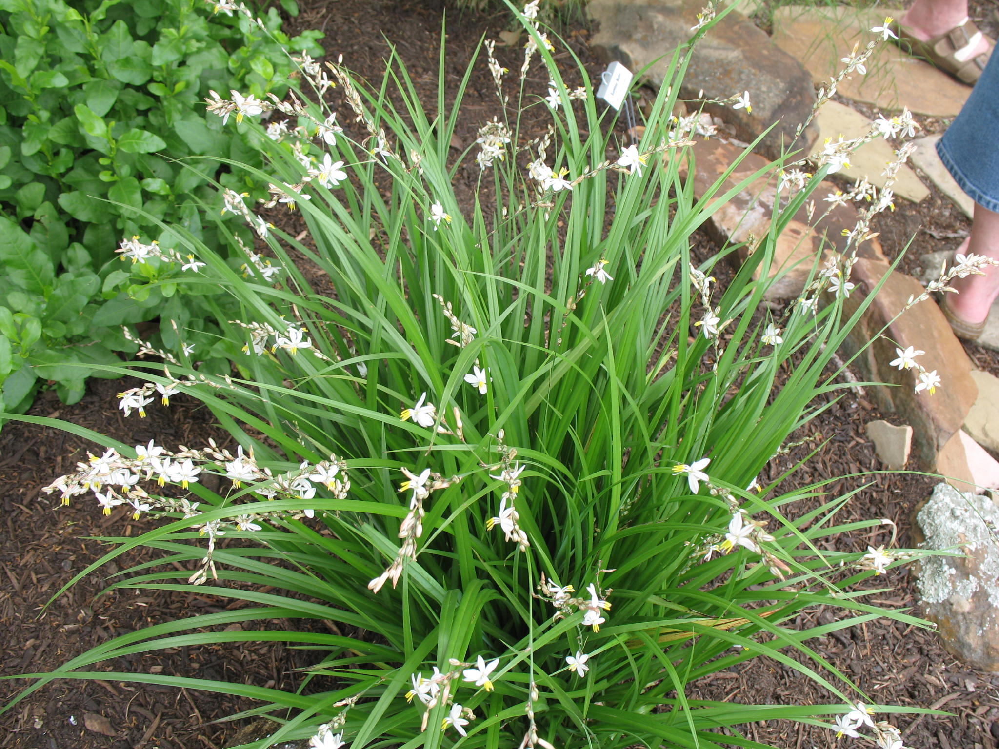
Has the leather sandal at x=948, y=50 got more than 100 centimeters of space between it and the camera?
Yes.
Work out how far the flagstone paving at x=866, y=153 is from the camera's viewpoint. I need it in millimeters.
1984 millimeters.
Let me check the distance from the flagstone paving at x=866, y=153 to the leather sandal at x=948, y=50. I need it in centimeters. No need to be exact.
47 centimeters.
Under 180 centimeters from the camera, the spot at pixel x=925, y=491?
Yes.
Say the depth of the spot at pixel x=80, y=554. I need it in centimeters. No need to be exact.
128 centimeters.
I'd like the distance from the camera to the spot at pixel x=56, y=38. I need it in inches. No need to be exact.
52 inches.
